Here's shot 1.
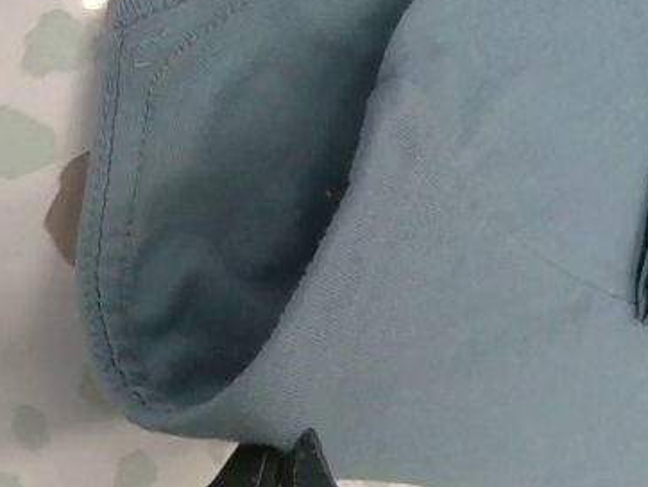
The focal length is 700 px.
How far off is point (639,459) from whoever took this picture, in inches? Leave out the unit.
8.8
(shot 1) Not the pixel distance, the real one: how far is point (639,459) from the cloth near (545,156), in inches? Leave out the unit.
4.5
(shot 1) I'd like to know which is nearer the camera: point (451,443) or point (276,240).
point (276,240)
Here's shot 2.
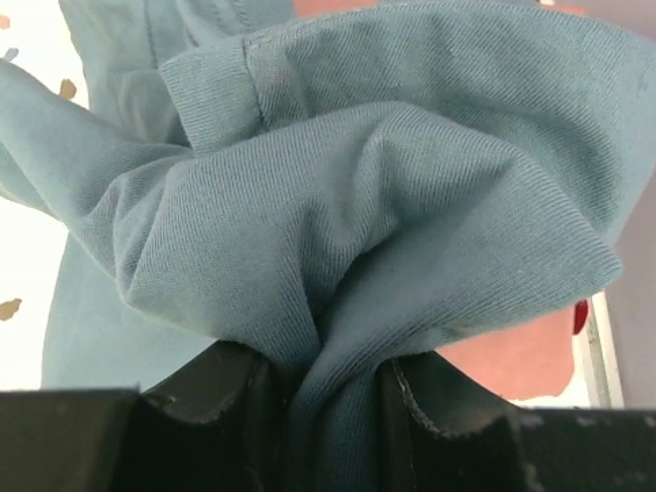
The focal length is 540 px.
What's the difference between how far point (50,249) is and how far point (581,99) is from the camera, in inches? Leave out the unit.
8.0
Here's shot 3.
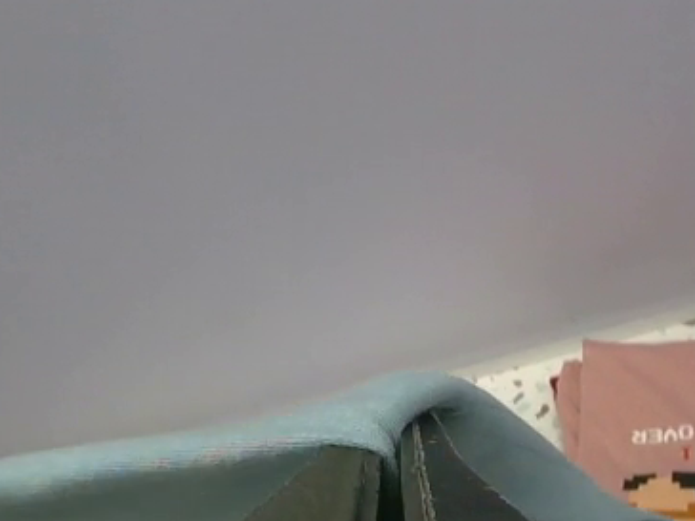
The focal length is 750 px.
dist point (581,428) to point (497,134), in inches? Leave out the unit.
11.5
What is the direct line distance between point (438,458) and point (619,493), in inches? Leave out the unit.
23.6
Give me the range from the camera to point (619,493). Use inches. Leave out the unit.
24.8
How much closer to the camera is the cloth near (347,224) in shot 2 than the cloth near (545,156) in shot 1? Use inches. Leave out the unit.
3.1
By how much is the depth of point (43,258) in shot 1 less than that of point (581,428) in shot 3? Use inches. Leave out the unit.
22.2
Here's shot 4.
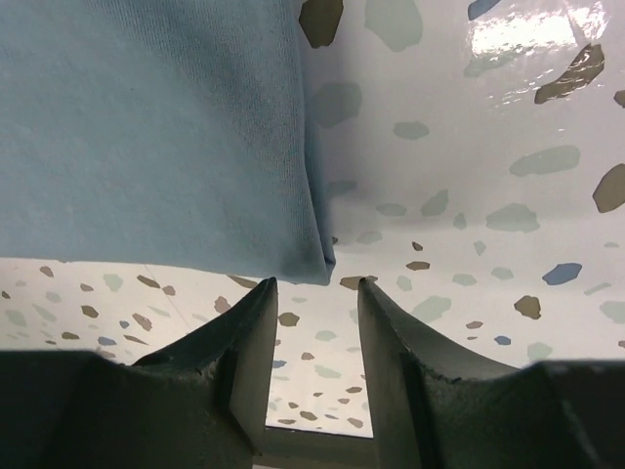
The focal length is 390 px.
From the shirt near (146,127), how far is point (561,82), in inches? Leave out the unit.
5.0
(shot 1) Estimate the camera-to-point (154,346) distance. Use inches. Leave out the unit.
5.6
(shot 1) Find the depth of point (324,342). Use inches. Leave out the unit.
6.2
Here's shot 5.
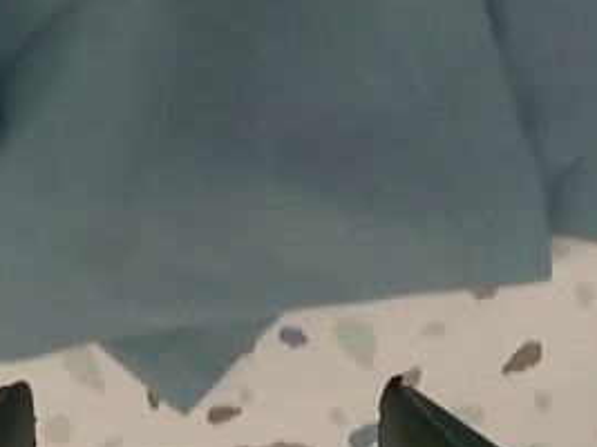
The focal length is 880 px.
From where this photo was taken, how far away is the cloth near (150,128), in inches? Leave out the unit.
10.1
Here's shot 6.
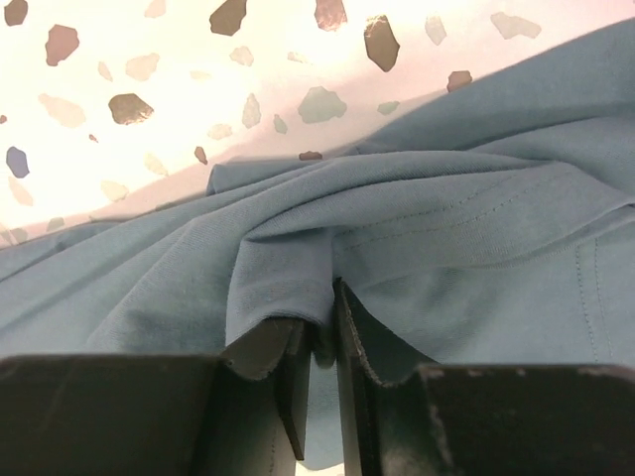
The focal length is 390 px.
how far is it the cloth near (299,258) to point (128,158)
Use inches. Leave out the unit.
4.1
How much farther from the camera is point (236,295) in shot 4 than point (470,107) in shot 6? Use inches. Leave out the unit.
2.5
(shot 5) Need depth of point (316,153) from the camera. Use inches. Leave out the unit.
10.6
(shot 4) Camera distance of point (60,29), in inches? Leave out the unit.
4.2
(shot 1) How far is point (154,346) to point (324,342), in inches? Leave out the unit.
1.5
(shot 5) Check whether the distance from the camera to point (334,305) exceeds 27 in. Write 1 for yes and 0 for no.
0
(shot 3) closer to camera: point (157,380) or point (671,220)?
point (671,220)
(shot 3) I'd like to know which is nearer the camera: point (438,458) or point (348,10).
point (438,458)
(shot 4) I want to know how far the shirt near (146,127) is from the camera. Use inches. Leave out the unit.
4.9
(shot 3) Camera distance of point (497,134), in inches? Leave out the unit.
27.2
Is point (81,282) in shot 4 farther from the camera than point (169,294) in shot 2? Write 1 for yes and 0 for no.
1
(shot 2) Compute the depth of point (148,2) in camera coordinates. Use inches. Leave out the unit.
7.1
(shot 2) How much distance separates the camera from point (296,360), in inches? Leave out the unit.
3.6
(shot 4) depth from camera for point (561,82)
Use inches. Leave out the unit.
4.4
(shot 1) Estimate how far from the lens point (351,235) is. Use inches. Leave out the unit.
6.0
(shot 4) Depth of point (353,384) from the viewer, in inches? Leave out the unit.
10.7
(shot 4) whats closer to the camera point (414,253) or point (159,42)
point (159,42)
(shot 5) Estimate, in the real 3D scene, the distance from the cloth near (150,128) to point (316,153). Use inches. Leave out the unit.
2.0
